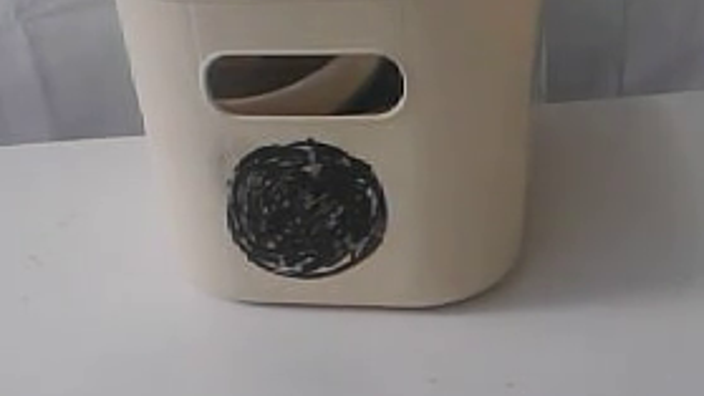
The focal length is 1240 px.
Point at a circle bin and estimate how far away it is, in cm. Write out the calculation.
Pixel: (394, 208)
Endpoints: (134, 78), (531, 78)
Span in pixels = 531 - 134 = 397 px
True span ≈ 15.6 cm
Distance from the camera = focal length * true span / span in pixels = 1240 * 15.6 / 397 = 48.7 cm
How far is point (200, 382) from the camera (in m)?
0.494
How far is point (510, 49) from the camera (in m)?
0.468
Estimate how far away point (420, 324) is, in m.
0.516
